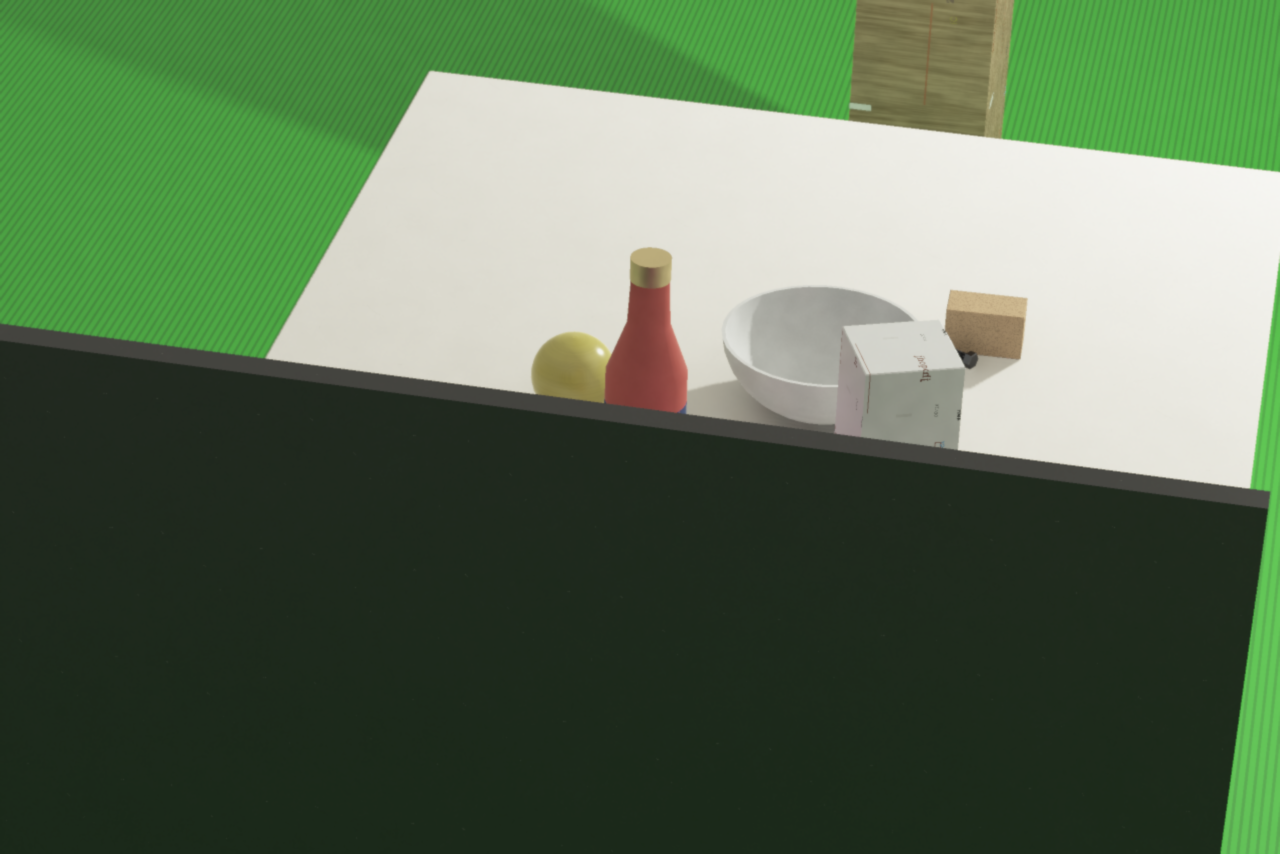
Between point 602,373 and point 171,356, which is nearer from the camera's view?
point 171,356

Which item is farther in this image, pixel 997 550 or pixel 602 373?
pixel 602 373

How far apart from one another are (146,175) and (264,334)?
0.426 meters

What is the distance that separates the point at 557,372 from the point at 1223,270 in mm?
625

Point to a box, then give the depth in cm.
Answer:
(986, 323), 310.2 cm

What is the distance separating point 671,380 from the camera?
278.7cm

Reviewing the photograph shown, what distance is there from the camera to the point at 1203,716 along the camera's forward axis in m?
2.351

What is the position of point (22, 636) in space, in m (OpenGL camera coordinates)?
(-0.398, -0.135, -2.501)

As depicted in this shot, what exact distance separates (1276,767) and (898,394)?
50.65 inches

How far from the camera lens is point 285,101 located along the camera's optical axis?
197.50 inches

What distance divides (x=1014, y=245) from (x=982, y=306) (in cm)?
18.6

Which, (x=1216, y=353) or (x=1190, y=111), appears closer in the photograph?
(x=1216, y=353)

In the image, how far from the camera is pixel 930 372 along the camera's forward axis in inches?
105.56

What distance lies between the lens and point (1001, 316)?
10.160ft

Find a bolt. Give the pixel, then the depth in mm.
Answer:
(968, 358), 3094 mm

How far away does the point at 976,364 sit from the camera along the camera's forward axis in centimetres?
310.6

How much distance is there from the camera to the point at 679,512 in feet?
7.717

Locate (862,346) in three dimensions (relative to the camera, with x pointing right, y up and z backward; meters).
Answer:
(0.155, 0.056, -2.705)

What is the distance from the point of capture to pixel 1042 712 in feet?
7.786
